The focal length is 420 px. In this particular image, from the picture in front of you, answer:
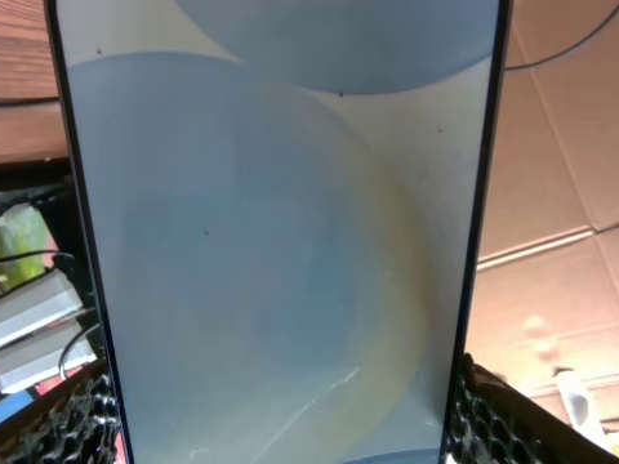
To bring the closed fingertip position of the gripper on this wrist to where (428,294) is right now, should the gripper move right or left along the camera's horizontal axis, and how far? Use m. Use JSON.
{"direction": "right", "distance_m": 0.028}

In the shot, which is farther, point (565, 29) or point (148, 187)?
point (565, 29)

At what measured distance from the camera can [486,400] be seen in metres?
0.078

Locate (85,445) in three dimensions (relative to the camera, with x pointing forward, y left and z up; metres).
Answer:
(0.078, 0.043, -0.041)

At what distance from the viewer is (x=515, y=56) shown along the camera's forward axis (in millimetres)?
773

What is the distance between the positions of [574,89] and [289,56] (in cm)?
86.6

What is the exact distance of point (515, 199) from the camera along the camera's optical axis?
2.706ft

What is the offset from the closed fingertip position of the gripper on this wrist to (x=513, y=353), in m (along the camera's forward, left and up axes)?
(0.797, -0.432, -0.222)

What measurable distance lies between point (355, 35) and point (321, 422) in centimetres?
7.7

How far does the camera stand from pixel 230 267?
0.080m

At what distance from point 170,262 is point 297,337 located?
2.9 cm

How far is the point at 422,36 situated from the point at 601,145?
34.14 inches

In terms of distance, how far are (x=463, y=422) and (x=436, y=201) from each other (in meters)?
0.048

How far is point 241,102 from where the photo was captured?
7.2 cm

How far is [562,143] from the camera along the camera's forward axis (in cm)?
78.2

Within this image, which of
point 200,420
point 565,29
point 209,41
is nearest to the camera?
point 209,41

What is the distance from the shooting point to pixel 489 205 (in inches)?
33.13

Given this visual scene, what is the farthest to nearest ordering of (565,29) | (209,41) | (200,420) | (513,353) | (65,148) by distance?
(513,353), (565,29), (65,148), (200,420), (209,41)

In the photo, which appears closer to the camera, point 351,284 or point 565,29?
point 351,284

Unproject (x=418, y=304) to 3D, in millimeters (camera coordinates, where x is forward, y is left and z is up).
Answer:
(84, -21, -14)

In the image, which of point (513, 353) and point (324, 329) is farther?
point (513, 353)

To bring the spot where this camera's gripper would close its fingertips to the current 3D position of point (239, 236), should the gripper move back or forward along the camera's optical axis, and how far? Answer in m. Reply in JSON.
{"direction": "back", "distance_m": 0.017}

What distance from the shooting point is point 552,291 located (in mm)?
843

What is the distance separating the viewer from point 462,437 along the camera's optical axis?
9.0cm

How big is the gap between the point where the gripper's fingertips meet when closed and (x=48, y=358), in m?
0.503

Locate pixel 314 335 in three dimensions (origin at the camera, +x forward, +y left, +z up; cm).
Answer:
(8.5, -0.1, -2.1)

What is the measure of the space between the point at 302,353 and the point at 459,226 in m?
0.040
